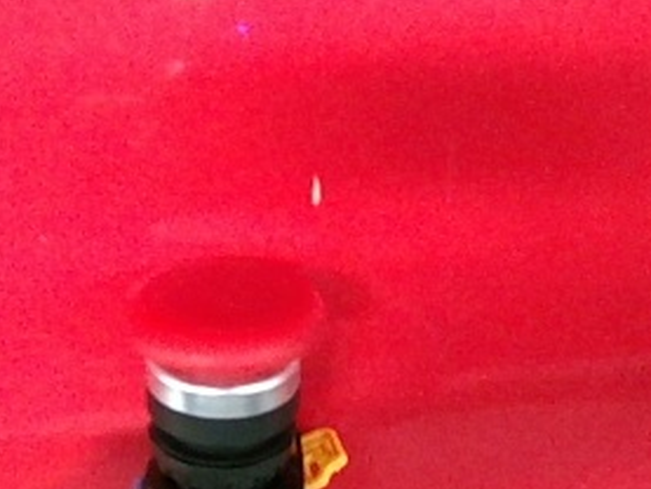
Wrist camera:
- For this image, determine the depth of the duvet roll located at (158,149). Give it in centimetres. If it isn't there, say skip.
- skip
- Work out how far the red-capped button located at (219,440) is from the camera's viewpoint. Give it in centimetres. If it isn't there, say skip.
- 16.3 cm.
